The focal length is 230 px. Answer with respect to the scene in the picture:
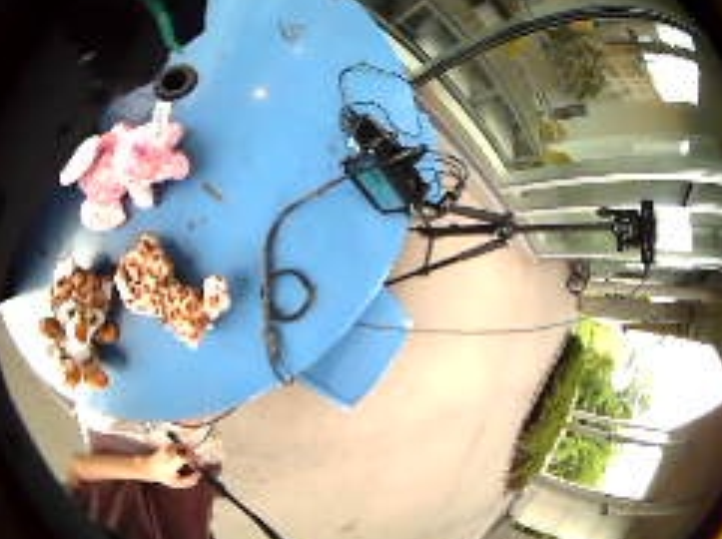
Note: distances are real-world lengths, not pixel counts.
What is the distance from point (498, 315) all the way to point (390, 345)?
1.423 meters

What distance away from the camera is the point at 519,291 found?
2020 millimetres

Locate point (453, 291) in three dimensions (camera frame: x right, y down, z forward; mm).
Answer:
(650, 161, 1510)

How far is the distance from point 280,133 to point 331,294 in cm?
28.5

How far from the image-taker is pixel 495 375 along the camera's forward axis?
1.829 meters

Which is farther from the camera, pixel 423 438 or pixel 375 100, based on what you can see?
pixel 423 438

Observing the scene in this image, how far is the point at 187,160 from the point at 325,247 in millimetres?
256

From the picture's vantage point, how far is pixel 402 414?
133.2 centimetres

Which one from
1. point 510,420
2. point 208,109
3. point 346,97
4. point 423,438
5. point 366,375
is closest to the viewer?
point 208,109

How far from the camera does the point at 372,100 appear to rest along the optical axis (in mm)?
397

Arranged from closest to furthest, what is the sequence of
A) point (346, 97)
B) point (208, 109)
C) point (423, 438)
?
point (208, 109)
point (346, 97)
point (423, 438)

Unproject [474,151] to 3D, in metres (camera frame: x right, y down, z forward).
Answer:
(0.812, -0.852, 1.383)

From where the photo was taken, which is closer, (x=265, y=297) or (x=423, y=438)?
(x=265, y=297)

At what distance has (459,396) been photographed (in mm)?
1585

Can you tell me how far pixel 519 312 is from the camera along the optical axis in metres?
2.012

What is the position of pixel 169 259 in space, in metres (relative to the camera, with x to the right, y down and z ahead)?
(-0.264, -0.012, 0.254)

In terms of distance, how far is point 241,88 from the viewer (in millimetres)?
271

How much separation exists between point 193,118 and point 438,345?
5.363ft

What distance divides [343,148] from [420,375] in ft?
4.733

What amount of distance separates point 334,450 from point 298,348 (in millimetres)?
1222

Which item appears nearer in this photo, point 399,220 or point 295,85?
point 295,85

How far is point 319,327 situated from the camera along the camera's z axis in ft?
1.271

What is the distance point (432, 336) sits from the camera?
4.713 ft
